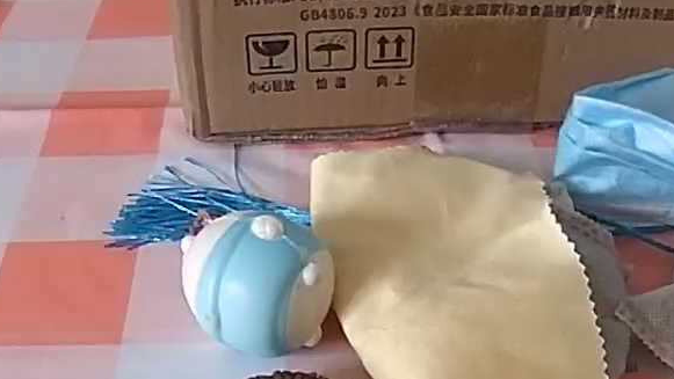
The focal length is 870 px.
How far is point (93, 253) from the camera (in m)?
0.320
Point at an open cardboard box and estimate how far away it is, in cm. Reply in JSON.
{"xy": [454, 27], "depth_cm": 33.5}
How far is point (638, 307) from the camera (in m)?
0.273
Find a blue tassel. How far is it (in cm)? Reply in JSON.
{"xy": [164, 212], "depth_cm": 33.3}
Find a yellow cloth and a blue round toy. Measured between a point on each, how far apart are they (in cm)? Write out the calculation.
Yellow cloth: pixel (462, 305), depth ≈ 26.0 cm
Blue round toy: pixel (259, 282), depth ≈ 25.5 cm
Offset in the image plane ≈ 6.1 cm
Depth offset = 26.0 - 25.5 = 0.5 cm
Distance = √(offset in the image plane² + depth offset²) = √(6.1² + 0.5²) = 6.1 cm
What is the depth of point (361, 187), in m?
0.312
